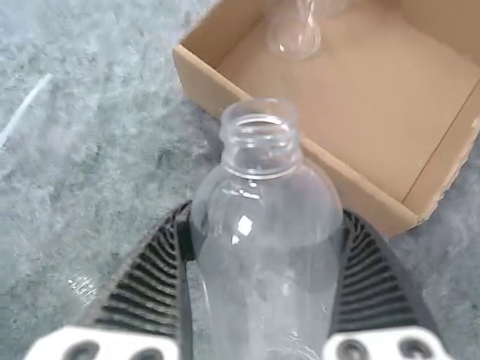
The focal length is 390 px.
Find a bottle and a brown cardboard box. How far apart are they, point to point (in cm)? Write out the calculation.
Bottle: at (266, 212), depth ≈ 10.9 cm
Brown cardboard box: at (411, 68), depth ≈ 28.6 cm
Offset in the image plane ≈ 12.5 cm
Depth offset = 28.6 - 10.9 = 17.7 cm
Distance = sqrt(offset in the image plane^2 + depth offset^2) = sqrt(12.5^2 + 17.7^2) = 21.7 cm
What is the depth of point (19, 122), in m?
0.248
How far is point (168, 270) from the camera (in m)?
0.101
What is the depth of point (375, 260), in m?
0.105
